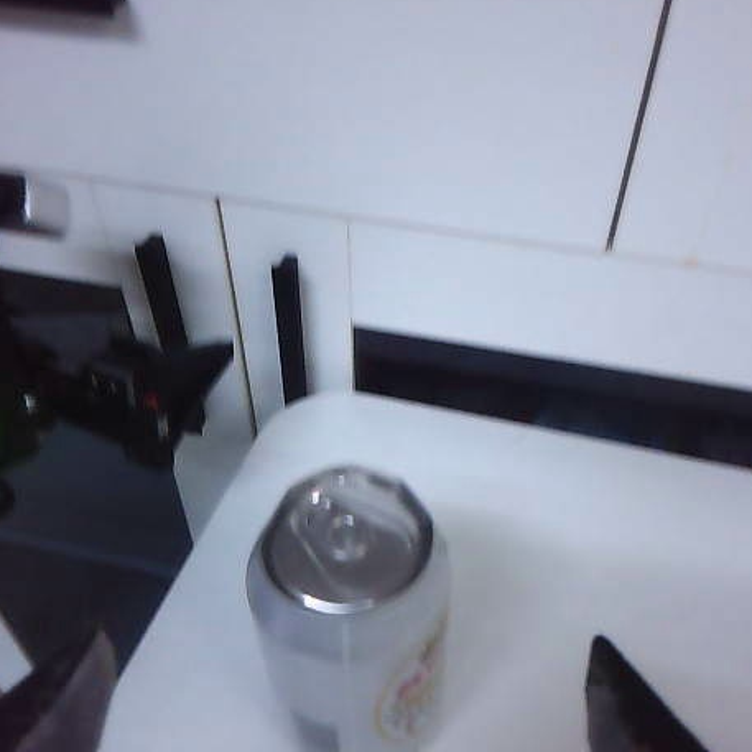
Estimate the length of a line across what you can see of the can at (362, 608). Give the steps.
Actual span ≈ 5.8 cm
Edge pixels: (250, 608), (446, 608)
Apparent span = 446 - 250 = 196 px
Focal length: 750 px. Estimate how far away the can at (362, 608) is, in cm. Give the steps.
Depth = focal length × actual span / apparent span = 750 × 5.8 / 196 = 22.2 cm
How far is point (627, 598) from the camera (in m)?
0.347
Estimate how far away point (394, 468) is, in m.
0.401
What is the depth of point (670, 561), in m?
0.364
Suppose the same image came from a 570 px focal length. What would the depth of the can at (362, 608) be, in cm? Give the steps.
Depth = focal length × actual span / apparent span = 570 × 5.8 / 196 = 16.9 cm
